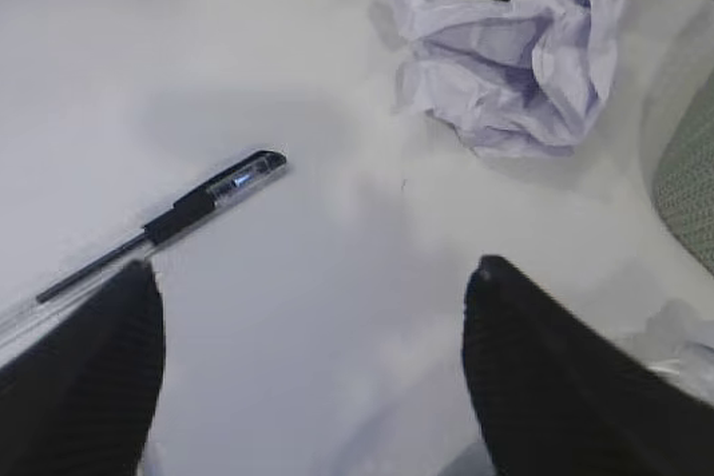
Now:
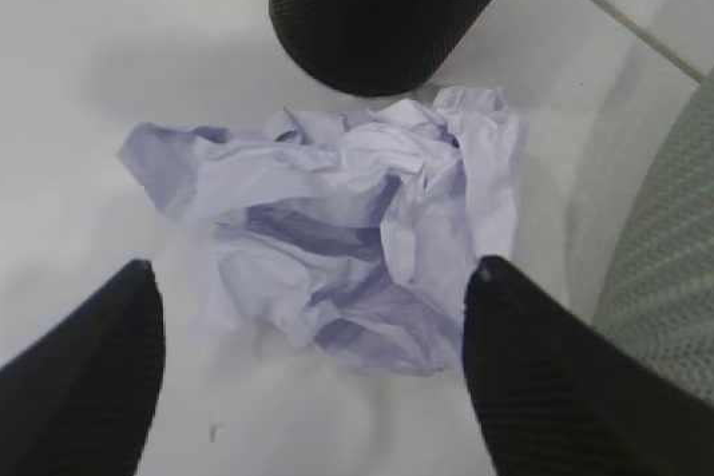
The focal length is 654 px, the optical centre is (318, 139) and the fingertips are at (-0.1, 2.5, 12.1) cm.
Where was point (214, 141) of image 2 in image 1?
out of view
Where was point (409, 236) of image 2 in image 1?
[551, 57]
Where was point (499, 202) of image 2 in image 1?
[608, 47]
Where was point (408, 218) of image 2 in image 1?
[552, 46]
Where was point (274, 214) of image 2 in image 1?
[459, 50]
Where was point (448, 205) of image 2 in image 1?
[573, 49]
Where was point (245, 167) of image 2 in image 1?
[445, 13]
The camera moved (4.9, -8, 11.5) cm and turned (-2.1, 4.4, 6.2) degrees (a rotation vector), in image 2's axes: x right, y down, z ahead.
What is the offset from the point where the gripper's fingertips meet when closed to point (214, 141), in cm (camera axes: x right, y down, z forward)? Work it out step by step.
In image 1: out of view, so can't triangulate
Depth by eye ≈ 19.2 cm
Right of the camera = (x - centre x) * depth / focal length = (214 - 318) * 19.2 / 654 = -3.1 cm
Down from the camera = (y - centre y) * depth / focal length = (141 - 139) * 19.2 / 654 = 0.1 cm
Offset = (right, down, depth) - fingertips = (-3.1, 0.1, 19.2) - (-0.1, 2.5, 12.1) = (-3.0, -2.4, 7.1) cm
Is that point where the fingertips would close? no
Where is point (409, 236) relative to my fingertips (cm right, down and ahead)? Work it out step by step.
In image 1: (551, 57)
Lens distortion: small
Without the rotation = (551, 57) rotated by (2.1, -4.4, -6.2) degrees = (486, 13)
Shift in y = 13 - 236 = -223 px
Pixels from centre = 13 - 139 = -126 px
Depth = (focal length * move down - pixels from centre * move ahead) / shift = (654 * (-8) - (-126) * 11.5) / (-223) = (-5232 - (-1449)) / (-223) = -3783 / (-223) = 17.0 cm
Right of the camera = (x - centre x) * depth / focal length = (409 - 318) * 17.0 / 654 = 2.4 cm
Down from the camera = (y - centre y) * depth / focal length = (236 - 139) * 17.0 / 654 = 2.5 cm
Offset = (right, down, depth) - fingertips = (2.4, 2.5, 17.0) - (-0.1, 2.5, 12.1) = (2.5, 0.0, 4.9) cm
Is that point where the fingertips would close? no
